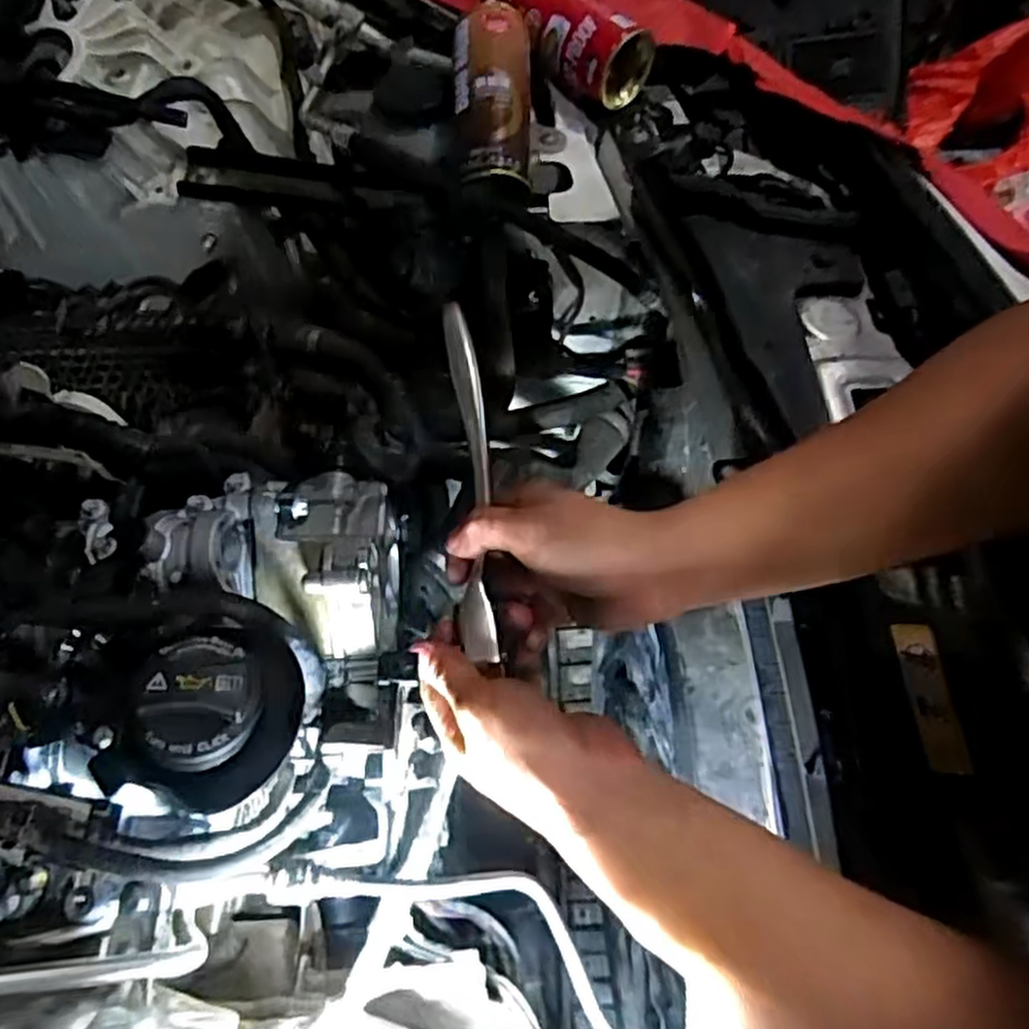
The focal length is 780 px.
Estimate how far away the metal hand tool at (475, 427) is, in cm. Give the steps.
Edges: (461, 308), (479, 665)
True span across the line of sight ≈ 19.9 cm
Span in pixels = sqrt((479 - 461)^2 + (665 - 308)^2) = 357 px
Depth = focal length * true span / span in pixels = 780 * 19.9 / 357 = 43.5 cm
